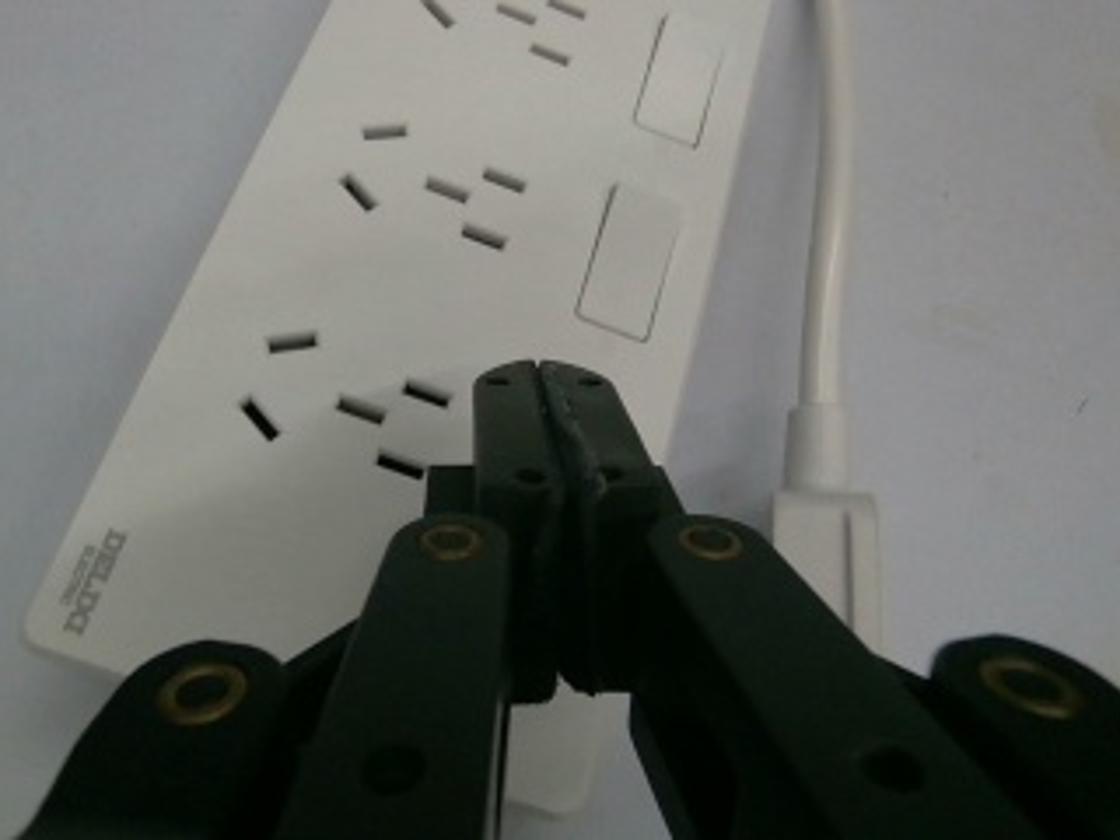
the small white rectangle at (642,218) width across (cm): 1.2
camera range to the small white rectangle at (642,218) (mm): 141
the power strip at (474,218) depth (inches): 5.3
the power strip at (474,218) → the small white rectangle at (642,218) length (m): 0.032
